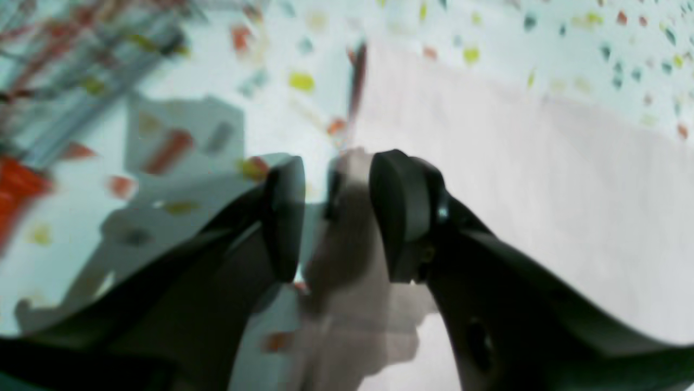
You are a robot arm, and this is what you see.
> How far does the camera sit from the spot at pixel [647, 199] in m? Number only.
0.157
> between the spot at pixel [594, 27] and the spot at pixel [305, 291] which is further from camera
spot at pixel [594, 27]
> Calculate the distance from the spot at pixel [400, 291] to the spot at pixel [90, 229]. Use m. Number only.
0.119
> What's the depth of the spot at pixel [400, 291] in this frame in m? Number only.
0.122
